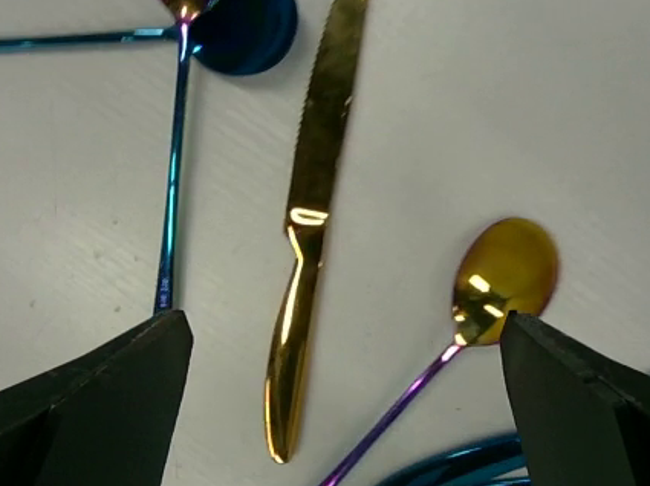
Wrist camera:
Q: Which way, up or down in the image, would the gold spoon located at [508, 274] have to slide to end up at the knife located at [317, 182]?
A: Up
Q: Is the knife located at [317, 182] to the right of the gold spoon located at [508, 274] or to the left of it, in the image?
A: Left
Q: Moving forward 10 centimeters, would the gripper's fingertips go farther than the gold spoon located at [508, 274]? Reply YES or NO.
A: YES
